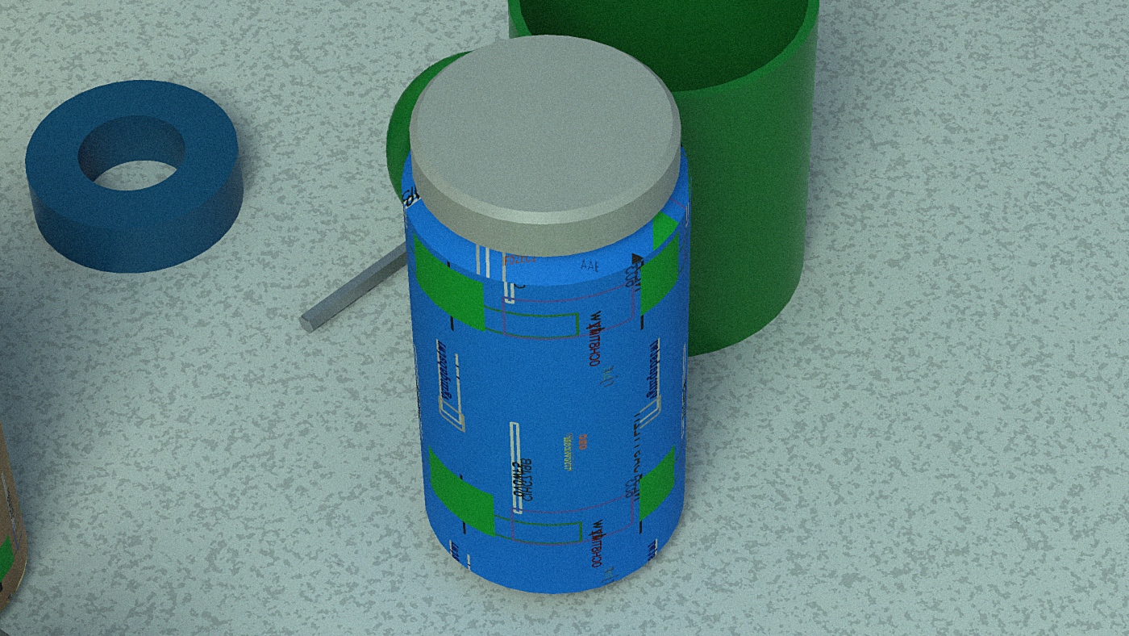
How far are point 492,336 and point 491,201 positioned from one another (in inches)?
1.62

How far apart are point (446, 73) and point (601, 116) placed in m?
0.041

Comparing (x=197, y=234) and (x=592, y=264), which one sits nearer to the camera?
(x=592, y=264)

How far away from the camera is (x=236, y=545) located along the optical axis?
0.849m

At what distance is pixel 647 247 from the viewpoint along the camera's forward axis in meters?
0.747

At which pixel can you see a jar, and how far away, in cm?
(549, 310), 74.7 cm

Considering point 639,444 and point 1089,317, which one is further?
point 1089,317

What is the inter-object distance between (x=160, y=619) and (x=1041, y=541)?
0.239 metres

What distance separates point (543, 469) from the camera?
791mm

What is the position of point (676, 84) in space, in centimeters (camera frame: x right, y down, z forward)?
(3.3, -6.9, 92.5)

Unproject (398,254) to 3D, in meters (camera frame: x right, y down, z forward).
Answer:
(-0.049, -0.019, 0.915)

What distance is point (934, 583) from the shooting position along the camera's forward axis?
83.7 centimetres

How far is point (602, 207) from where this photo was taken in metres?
0.731

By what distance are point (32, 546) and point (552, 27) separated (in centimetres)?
20.7

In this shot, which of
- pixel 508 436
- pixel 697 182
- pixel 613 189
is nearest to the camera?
pixel 613 189

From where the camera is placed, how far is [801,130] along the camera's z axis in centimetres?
86.0

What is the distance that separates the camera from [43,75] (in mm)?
977

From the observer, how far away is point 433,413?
2.625 ft
